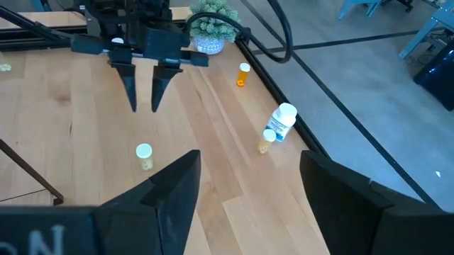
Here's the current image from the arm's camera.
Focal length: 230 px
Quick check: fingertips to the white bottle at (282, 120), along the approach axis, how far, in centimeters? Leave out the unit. 37.0
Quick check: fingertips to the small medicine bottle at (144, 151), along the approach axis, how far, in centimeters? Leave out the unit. 25.9
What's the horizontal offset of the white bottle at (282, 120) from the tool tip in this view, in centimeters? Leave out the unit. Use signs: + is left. -11.0
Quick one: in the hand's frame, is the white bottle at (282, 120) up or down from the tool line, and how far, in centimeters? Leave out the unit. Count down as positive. 10.5
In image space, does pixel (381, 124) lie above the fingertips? yes
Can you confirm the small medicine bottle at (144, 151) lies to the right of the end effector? no
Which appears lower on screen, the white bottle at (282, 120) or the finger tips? the finger tips
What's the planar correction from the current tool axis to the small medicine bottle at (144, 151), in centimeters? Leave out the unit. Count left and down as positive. [15.2, 12.4]
